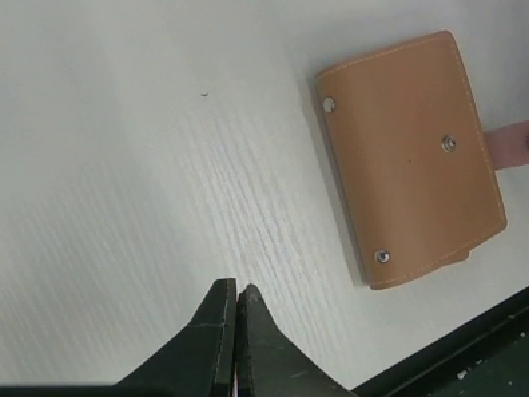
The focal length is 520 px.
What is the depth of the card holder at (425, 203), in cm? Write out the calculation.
True size ~ 10.4 cm
Opposite edges: (381, 51), (442, 264)
Apparent size = sqrt((442 - 381)**2 + (264 - 51)**2) = 222 px
Depth = focal length * true size / apparent size = 520 * 10.4 / 222 = 24.4 cm
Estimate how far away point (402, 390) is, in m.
0.265
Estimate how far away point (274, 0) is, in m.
0.242
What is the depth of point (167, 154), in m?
0.226
